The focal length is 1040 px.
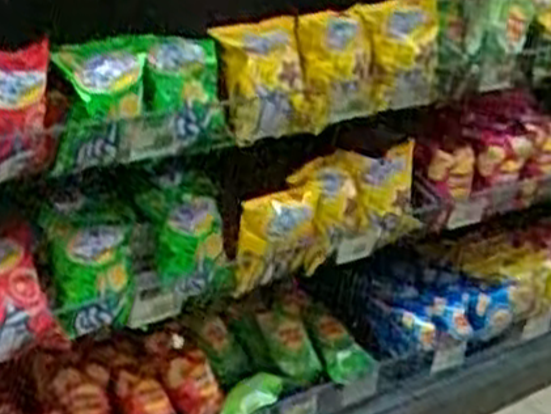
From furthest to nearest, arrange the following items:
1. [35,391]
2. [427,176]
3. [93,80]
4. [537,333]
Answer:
[537,333] → [427,176] → [35,391] → [93,80]

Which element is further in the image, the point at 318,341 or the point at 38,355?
the point at 318,341

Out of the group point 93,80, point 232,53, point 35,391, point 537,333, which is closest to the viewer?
point 93,80

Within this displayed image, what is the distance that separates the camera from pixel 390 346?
7.444ft

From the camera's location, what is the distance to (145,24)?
1.612 meters

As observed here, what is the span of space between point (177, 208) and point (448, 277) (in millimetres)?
790

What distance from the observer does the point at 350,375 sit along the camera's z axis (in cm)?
221.7

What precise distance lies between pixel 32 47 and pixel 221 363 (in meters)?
0.987

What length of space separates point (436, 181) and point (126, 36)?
2.587 feet

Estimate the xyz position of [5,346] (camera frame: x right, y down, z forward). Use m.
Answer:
(-0.406, 0.210, 1.548)

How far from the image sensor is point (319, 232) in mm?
1924

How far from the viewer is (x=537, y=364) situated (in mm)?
2413

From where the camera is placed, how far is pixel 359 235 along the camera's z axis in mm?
1934

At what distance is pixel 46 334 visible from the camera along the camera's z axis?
5.440 ft

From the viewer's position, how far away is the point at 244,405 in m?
2.022

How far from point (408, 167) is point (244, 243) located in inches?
15.42

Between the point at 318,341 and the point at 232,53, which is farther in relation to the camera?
the point at 318,341

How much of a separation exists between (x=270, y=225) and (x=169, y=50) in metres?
0.356

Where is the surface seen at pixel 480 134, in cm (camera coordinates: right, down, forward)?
(41.1, -14.5, 211.0)

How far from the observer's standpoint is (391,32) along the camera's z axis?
181.0 cm

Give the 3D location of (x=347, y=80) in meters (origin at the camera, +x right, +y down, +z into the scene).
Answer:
(0.121, -0.213, 1.766)

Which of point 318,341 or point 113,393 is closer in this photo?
point 113,393

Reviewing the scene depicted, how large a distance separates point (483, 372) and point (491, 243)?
348mm
